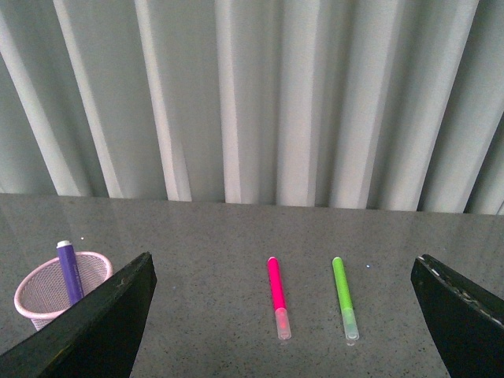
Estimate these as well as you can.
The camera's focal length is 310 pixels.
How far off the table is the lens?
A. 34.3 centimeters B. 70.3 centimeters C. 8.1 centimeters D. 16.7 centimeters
A.
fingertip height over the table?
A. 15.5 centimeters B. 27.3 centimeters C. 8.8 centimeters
B.
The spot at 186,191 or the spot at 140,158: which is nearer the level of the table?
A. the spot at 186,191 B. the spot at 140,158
A.
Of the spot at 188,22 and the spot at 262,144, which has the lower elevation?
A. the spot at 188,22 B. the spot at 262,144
B.
